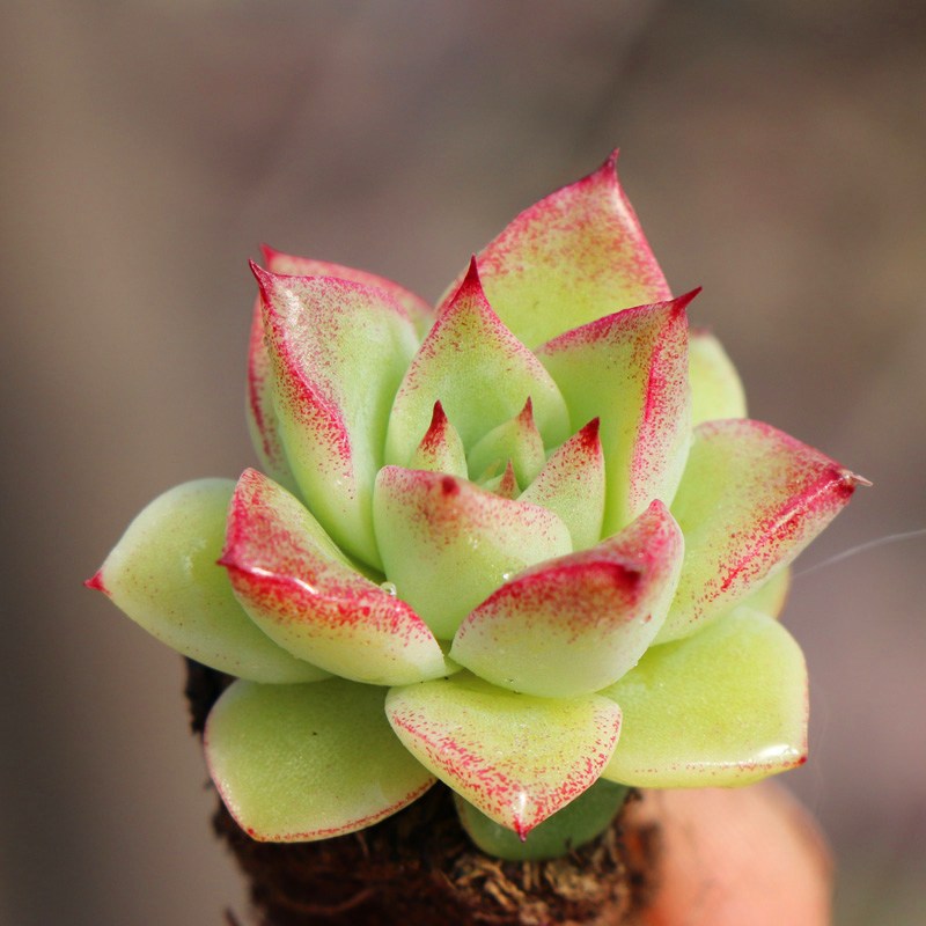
1. Estimate the rosette of leaves's real width, not how big it looks in the image. Report lengths in centimetres.
4.2 centimeters
2. The red speckled leaf near (335, 392) is how far from the camera in centimetres?
10.5 centimeters
3. Estimate the distance between the camera and the rosette of leaves. Report lengths in centimetres.
9.8 centimeters
